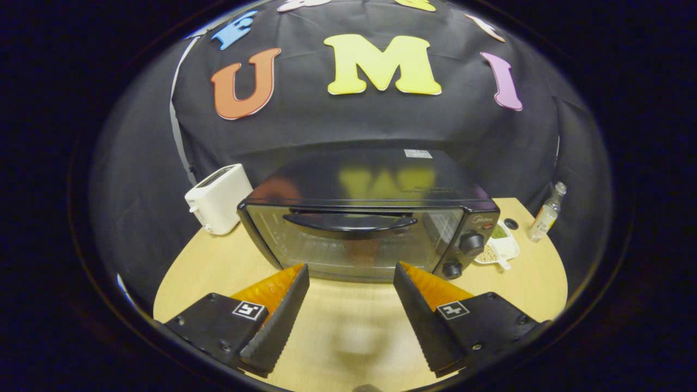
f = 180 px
- Which lies at the greater depth: point column 414, row 157 or point column 418, row 273?
- Probably point column 414, row 157.
- Distance to point column 351, row 133 exceeds distance to point column 448, row 299 by how much?
- Around 43.0 centimetres deeper.
- For the log: distance between point column 418, row 273 and point column 448, row 299?
- Around 4.3 centimetres, point to point.
- Between point column 414, row 157 and point column 372, row 106, what's the distance?
- Just about 28.4 centimetres.
- From the camera, how far is point column 247, row 224?
- Close to 21.4 centimetres.
- Tell me how far into the scene point column 218, row 216 sits, measured from the camera.
- About 38.3 centimetres from the camera.
